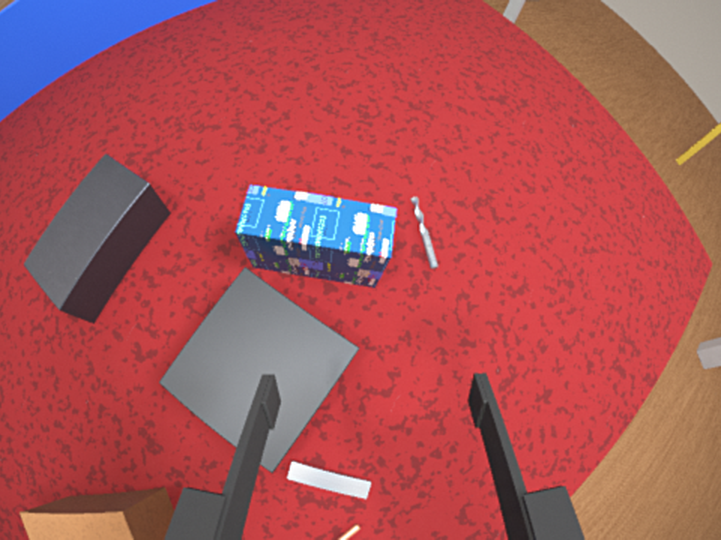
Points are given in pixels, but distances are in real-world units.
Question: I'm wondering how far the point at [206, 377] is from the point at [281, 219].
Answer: 11.5 cm

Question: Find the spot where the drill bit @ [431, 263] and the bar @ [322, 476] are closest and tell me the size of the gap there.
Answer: 18.6 cm

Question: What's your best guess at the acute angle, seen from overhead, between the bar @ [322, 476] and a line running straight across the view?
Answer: 16 degrees

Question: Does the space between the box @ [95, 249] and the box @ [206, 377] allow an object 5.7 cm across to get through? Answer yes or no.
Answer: yes

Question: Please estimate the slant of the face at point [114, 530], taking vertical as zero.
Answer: 90 degrees

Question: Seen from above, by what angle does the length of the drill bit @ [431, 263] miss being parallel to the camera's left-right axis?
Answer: 79 degrees

